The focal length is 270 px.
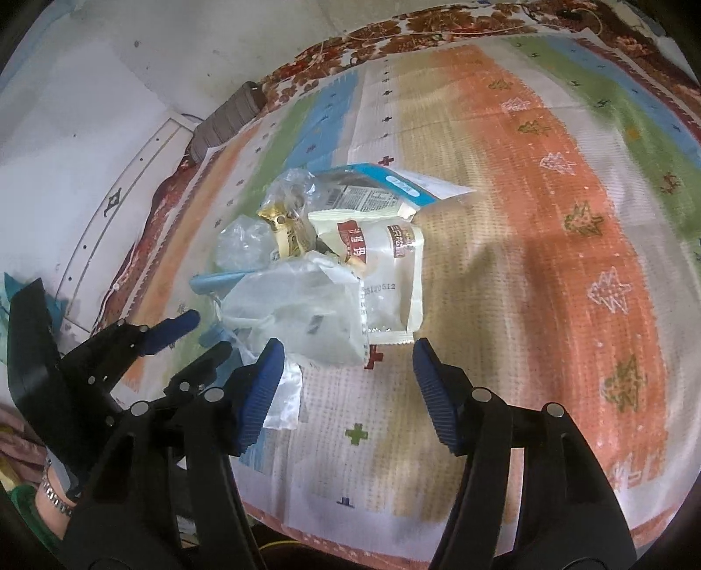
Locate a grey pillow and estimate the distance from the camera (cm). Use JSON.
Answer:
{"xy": [228, 119], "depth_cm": 85.4}

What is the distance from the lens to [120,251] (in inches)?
32.00

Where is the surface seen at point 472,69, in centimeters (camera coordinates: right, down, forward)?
(22.6, -37.8, 34.2)

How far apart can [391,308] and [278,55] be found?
3.858 feet

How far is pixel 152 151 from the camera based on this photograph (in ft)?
3.133

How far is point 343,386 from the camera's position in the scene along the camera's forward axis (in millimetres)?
191

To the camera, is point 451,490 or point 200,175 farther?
point 200,175

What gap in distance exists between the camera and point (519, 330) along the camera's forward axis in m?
0.151

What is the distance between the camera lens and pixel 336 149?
1.261 ft

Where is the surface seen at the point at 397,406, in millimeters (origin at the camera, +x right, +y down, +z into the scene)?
(33, 86, 164)

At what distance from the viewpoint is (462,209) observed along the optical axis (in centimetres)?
22.3

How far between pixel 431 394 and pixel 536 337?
0.107m

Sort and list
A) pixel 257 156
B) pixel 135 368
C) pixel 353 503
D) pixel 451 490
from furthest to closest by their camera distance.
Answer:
pixel 257 156 → pixel 135 368 → pixel 353 503 → pixel 451 490

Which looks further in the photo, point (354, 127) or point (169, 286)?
point (169, 286)

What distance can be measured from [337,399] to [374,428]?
3.7 cm

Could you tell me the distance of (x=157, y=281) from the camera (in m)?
0.510

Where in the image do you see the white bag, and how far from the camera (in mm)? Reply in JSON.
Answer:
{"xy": [302, 316], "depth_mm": 135}

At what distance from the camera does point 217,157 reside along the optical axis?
0.783 meters

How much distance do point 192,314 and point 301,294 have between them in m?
0.125
